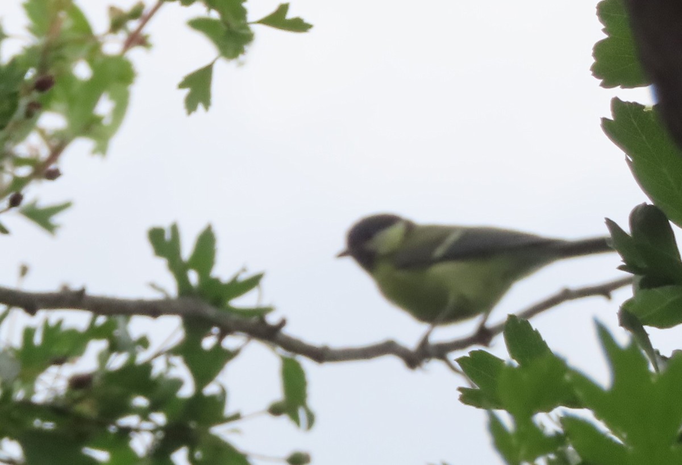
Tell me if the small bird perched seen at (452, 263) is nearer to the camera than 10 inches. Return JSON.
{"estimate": false}
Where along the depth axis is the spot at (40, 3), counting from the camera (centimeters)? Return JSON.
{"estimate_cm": 37.2}
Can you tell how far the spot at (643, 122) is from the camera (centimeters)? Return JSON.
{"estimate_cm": 25.9}
